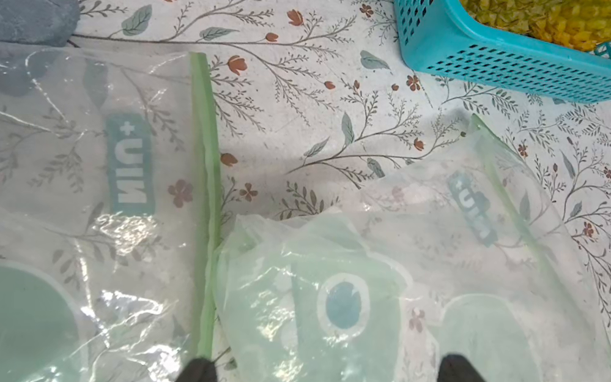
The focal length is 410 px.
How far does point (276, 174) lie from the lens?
0.30 metres

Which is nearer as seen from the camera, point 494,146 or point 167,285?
point 167,285

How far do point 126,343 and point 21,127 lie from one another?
13.4 cm

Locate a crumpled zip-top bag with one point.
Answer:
[382, 290]

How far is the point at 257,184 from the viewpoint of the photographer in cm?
29.7

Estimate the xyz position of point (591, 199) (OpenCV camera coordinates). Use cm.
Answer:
(30.2, 0.8, 41.3)

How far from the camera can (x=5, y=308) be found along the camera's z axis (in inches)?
9.23

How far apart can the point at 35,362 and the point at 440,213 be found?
280 mm

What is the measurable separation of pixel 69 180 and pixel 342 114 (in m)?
0.20

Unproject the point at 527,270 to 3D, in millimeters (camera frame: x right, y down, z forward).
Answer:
(194, 64, 352)

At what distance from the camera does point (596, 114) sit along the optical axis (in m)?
0.46

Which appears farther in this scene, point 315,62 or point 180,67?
point 315,62

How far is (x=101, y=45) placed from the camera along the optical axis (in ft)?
0.93

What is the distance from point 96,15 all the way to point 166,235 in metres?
0.15

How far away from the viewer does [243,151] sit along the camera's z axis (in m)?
0.30

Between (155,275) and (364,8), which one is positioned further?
(364,8)

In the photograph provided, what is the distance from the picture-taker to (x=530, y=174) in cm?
39.1

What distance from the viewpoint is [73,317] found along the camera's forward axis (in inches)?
9.57
